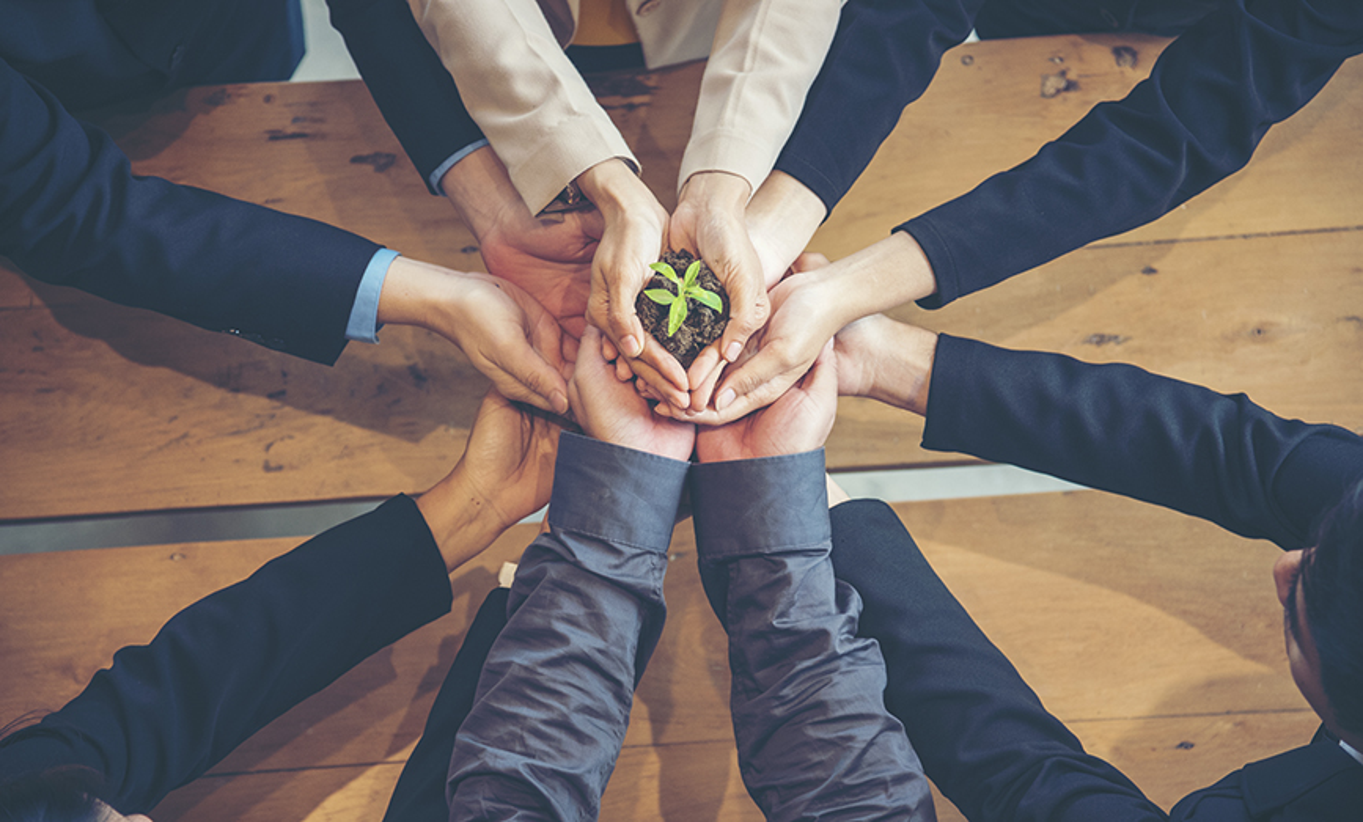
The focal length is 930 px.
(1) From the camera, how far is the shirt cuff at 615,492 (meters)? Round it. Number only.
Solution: 0.67
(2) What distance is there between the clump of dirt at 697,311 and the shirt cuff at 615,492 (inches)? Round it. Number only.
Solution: 6
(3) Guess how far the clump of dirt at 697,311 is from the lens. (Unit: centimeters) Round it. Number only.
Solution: 72
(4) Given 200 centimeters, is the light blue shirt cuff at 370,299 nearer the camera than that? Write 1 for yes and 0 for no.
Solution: 1
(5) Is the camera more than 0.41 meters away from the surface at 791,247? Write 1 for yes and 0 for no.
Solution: 1
